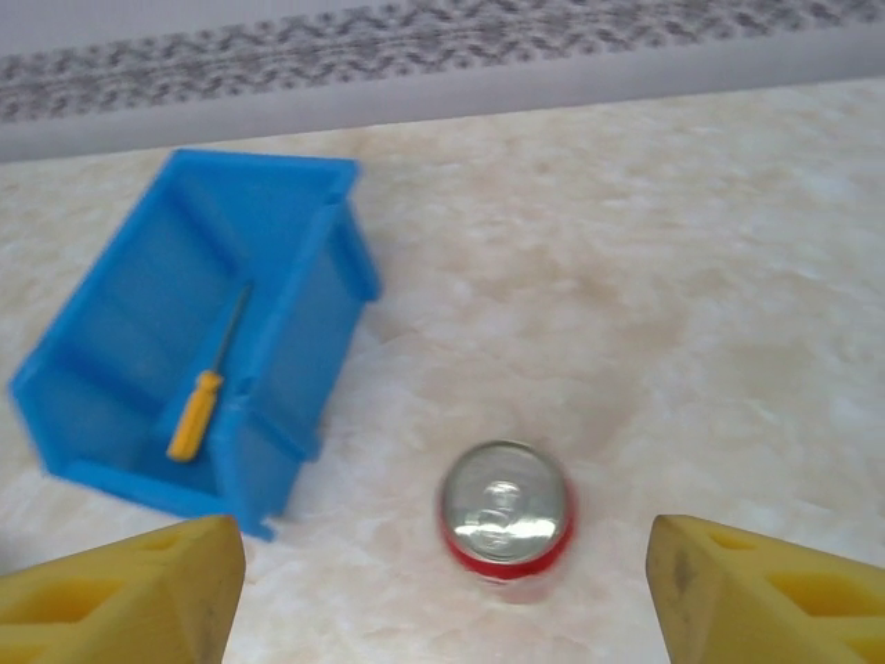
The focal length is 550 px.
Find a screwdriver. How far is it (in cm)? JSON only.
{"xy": [197, 411], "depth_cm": 39.4}
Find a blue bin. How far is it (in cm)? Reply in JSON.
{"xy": [297, 298], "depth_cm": 32.0}
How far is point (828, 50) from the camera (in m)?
0.495
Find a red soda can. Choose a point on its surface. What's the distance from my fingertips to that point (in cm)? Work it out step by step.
Where the fingertips would meet: pixel (446, 543), depth ≈ 9.3 cm
Red soda can: pixel (505, 515), depth ≈ 23.5 cm
Ahead = object depth − fingertip depth = 23.5 − 9.3 = 14.2 cm
Right of the fingertips ≈ 2.6 cm
Down from the fingertips ≈ 4.1 cm
Total distance = √(ahead² + right² + down²) = √(14.2² + 2.6² + 4.1²) = 15.0 cm
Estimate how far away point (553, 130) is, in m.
0.516
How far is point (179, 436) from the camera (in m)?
0.383
